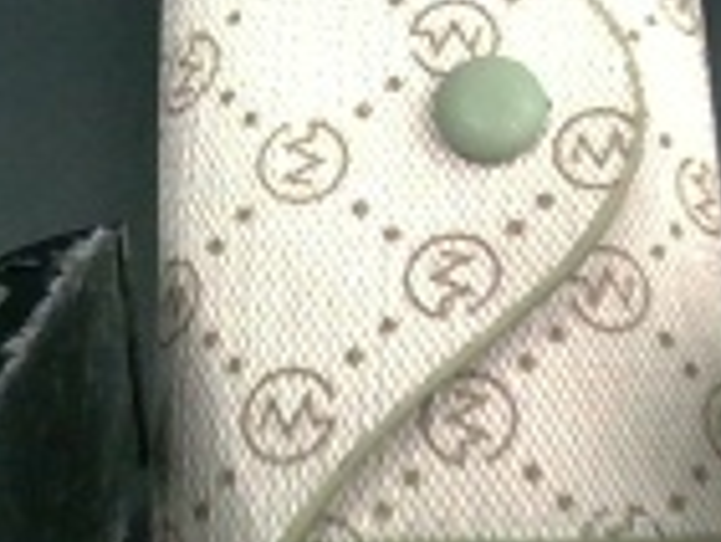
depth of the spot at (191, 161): 10.1 centimeters
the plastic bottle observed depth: No plastic bottle in view
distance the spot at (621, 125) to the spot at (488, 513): 3.9 centimeters
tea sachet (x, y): Tea sachet not visible
